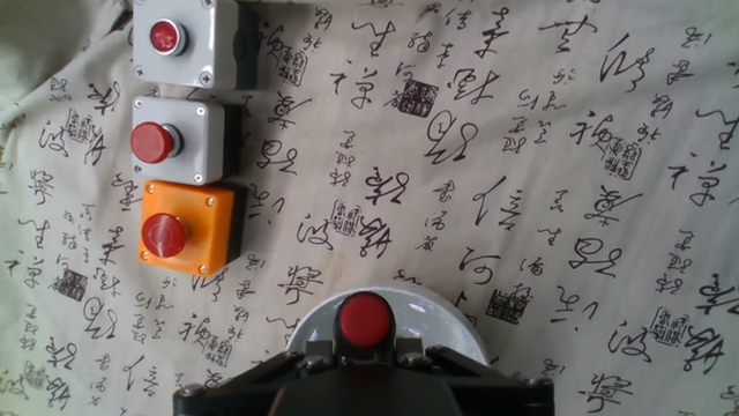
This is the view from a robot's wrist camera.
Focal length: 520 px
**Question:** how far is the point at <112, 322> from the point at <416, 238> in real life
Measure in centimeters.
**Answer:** 35.7 centimeters

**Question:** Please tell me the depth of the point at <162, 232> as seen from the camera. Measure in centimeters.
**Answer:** 45.9 centimeters

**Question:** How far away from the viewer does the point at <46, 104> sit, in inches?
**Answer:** 21.4 inches

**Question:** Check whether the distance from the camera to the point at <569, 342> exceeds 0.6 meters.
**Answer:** Nope

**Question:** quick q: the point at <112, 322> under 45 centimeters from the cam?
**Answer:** Nope

